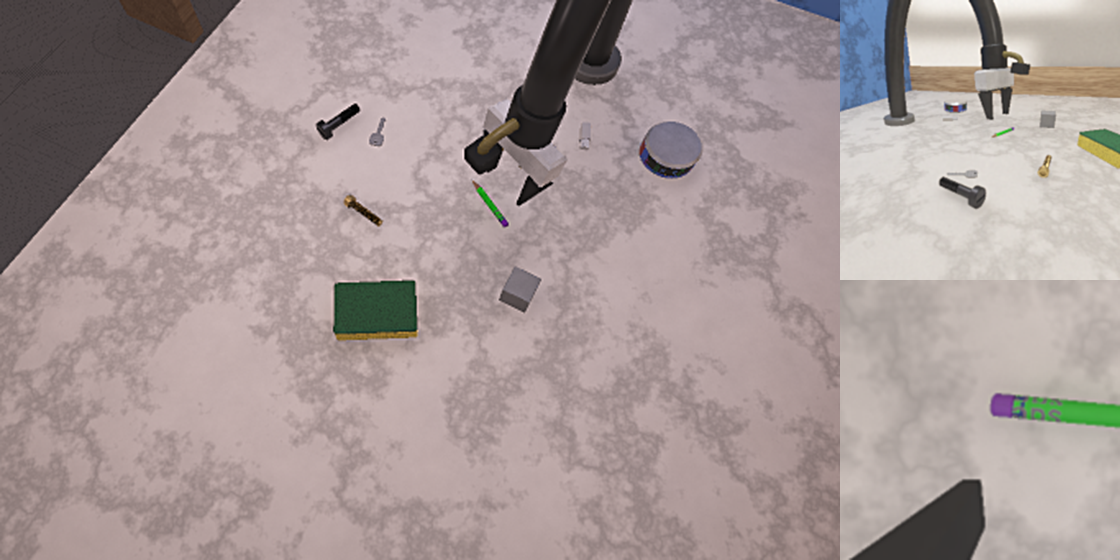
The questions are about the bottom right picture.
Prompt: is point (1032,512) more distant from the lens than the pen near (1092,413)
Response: Yep.

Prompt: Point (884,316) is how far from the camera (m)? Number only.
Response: 0.161

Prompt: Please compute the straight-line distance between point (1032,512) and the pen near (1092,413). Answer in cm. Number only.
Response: 5.5

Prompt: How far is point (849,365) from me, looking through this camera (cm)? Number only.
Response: 17.0

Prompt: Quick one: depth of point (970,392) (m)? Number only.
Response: 0.158

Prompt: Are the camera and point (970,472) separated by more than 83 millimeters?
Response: Yep.

